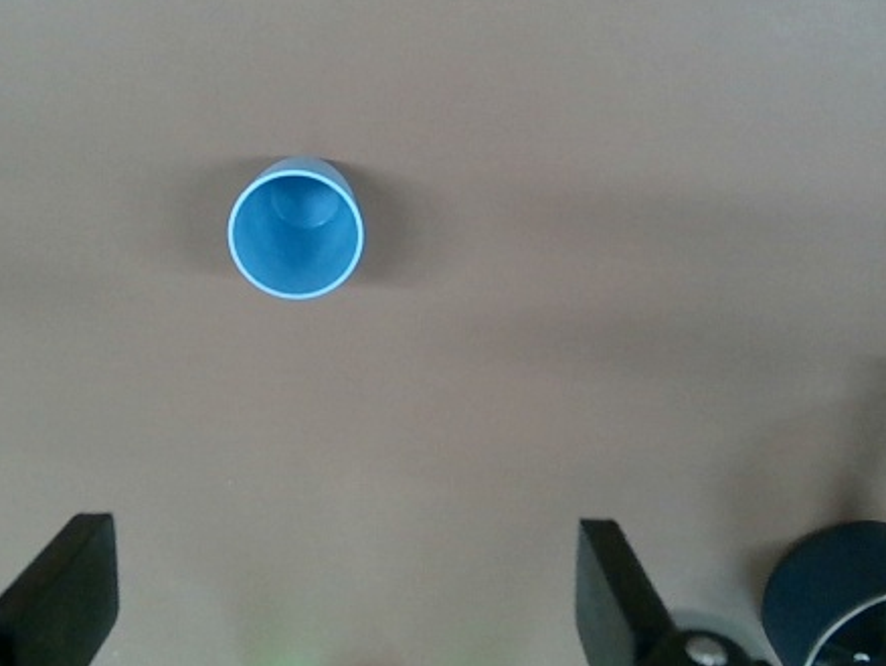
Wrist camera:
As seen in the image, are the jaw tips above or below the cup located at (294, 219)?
below

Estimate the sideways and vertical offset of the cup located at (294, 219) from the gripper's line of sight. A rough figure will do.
left by 6 cm, up by 4 cm

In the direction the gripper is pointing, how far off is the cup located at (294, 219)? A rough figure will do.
40 cm

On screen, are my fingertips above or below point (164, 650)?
above

